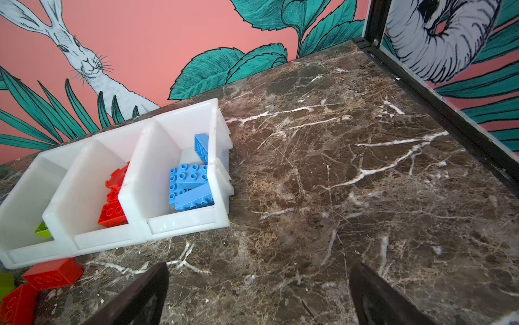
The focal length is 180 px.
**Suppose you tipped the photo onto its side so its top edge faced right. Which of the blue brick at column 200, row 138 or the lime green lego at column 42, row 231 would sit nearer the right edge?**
The blue brick

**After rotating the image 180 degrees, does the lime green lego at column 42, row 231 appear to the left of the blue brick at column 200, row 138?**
No

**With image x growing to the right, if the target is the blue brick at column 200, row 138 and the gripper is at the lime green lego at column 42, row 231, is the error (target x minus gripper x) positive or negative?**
Positive

